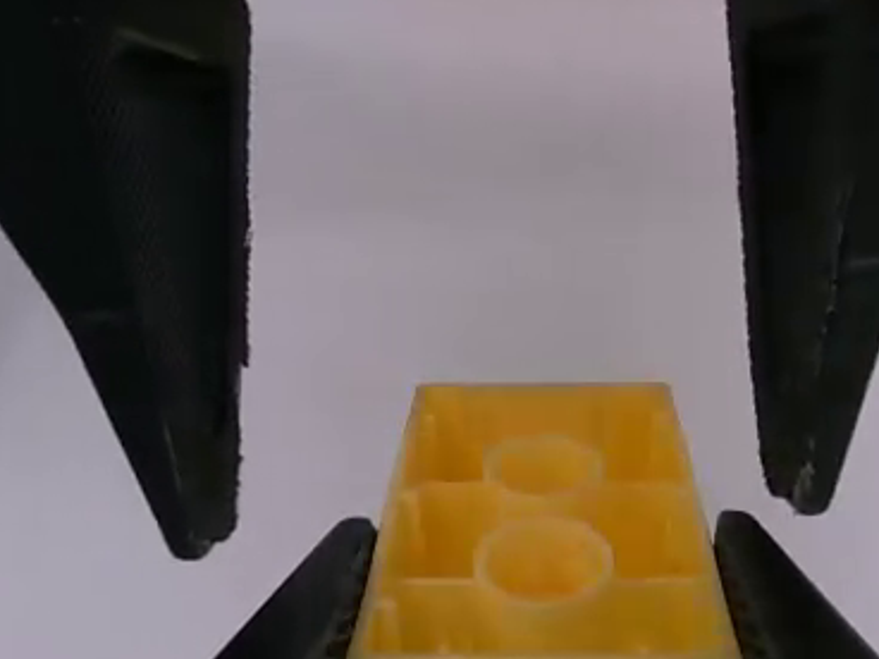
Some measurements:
(1) What distance lies between the yellow block at x=595, y=614 and the tips of the gripper?
Solution: 14 mm
